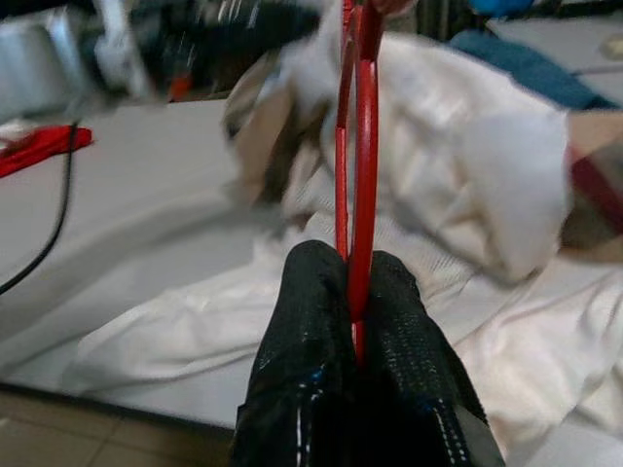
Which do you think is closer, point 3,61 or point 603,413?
point 603,413

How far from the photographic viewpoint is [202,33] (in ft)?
0.76

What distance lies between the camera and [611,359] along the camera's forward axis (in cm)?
20.4

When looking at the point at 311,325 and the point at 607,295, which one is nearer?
the point at 311,325

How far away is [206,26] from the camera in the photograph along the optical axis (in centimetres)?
22.9

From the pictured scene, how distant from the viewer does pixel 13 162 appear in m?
0.61

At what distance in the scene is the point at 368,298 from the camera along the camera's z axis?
0.07 metres

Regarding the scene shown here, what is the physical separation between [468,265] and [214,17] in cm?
22.0

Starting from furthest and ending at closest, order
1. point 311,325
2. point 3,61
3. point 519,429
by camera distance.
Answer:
point 3,61 → point 519,429 → point 311,325

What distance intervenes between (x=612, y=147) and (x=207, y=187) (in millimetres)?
390

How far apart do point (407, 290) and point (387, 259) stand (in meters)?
0.01

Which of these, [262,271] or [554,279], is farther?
[262,271]

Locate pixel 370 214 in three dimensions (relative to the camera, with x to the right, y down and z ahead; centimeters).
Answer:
(1.1, -0.4, 6.9)

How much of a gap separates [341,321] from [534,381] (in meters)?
0.18

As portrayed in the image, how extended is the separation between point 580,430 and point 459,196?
13.5 centimetres

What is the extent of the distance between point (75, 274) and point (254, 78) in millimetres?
240

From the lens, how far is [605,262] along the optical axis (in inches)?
9.18

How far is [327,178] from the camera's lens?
300 millimetres

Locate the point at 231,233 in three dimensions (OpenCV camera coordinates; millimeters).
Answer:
(-77, -1, 377)

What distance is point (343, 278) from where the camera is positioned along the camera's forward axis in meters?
0.08

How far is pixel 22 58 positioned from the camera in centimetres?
22.2

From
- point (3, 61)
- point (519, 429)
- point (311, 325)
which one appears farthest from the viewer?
point (3, 61)

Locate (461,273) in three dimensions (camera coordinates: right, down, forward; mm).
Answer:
(98, 25, 254)
